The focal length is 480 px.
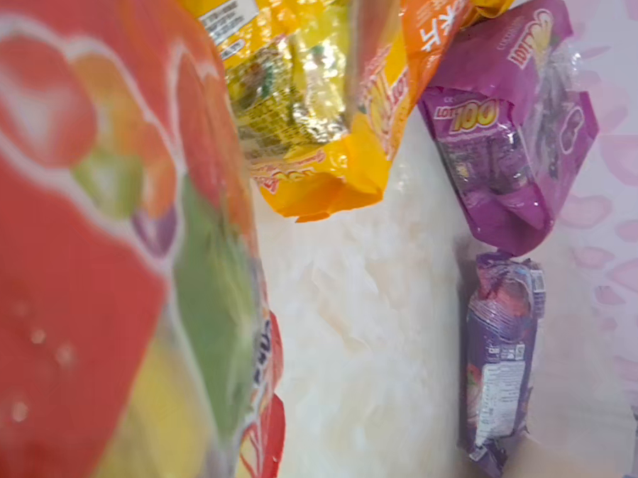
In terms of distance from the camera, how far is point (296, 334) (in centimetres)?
28.3

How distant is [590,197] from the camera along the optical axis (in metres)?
0.667

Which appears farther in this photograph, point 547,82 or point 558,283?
point 558,283

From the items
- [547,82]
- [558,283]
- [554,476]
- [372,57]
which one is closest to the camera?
[372,57]

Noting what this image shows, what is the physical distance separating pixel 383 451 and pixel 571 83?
324 mm

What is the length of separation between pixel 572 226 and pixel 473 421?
0.370 meters

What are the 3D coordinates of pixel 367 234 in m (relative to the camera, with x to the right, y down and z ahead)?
(0.028, -0.003, 0.345)

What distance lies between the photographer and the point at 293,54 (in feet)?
0.655

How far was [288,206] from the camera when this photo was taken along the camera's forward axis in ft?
0.874

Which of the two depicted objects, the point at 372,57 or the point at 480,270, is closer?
the point at 372,57

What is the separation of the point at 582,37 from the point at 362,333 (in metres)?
0.383

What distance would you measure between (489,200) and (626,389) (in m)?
0.601

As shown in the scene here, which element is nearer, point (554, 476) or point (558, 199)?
point (554, 476)

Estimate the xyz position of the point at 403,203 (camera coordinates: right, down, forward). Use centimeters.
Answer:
(5.6, -2.4, 38.4)

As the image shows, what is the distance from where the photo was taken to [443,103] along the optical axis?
404 mm

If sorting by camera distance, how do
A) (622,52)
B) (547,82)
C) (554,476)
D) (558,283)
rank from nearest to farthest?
(554,476) < (547,82) < (622,52) < (558,283)

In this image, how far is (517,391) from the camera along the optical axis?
45.5 cm

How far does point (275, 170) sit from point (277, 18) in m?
0.068

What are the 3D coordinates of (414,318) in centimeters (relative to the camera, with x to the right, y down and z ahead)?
(6.4, 5.6, 38.8)

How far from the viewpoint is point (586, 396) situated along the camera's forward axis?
69.6 cm

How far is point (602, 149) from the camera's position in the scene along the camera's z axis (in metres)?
0.619

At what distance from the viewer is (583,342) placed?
27.47 inches

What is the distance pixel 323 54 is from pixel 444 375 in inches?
11.43
